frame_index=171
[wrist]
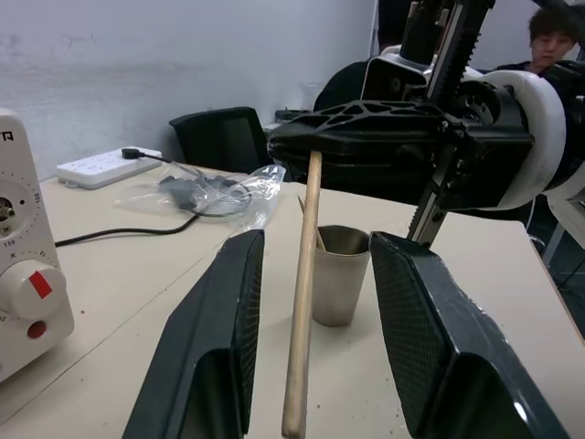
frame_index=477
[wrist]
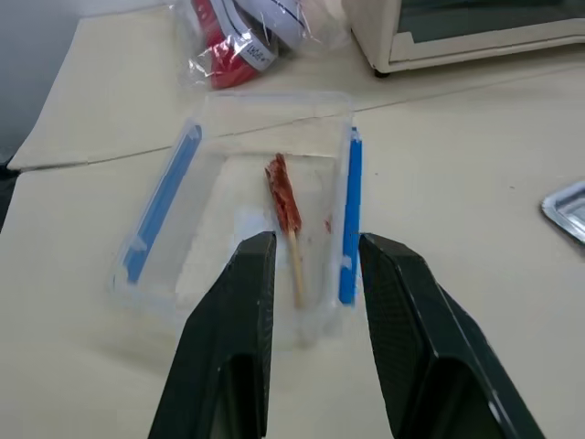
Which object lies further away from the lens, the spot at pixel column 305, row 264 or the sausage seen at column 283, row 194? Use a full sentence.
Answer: Seen from the camera, of the spot at pixel column 305, row 264 and the sausage seen at column 283, row 194 the further one is the sausage seen at column 283, row 194.
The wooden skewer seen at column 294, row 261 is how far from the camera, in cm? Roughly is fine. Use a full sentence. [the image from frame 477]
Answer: The depth of the wooden skewer seen at column 294, row 261 is 25 centimetres.
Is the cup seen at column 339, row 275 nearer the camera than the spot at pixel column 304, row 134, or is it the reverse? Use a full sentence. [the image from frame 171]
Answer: Of the two, the cup seen at column 339, row 275 and the spot at pixel column 304, row 134, the one nearest the camera is the spot at pixel column 304, row 134.
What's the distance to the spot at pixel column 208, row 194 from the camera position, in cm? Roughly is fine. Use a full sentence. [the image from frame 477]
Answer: The distance between the camera and the spot at pixel column 208, row 194 comes out to 30 centimetres.
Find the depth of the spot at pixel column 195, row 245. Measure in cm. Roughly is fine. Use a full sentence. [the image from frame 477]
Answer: The z-distance from the camera to the spot at pixel column 195, row 245 is 27 centimetres.
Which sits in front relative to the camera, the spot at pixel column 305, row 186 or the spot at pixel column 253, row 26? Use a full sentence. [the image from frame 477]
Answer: Comparing how far the spot at pixel column 305, row 186 and the spot at pixel column 253, row 26 are from the camera, the nearer is the spot at pixel column 305, row 186.
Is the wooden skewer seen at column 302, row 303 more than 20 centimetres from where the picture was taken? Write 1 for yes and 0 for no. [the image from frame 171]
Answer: 0
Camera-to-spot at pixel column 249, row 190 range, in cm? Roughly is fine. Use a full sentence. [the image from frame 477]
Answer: The spot at pixel column 249, row 190 appears at a camera distance of 30 centimetres.
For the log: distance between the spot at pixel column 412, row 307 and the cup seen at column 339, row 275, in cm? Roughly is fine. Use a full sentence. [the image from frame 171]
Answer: The distance of the spot at pixel column 412, row 307 from the cup seen at column 339, row 275 is about 25 centimetres.
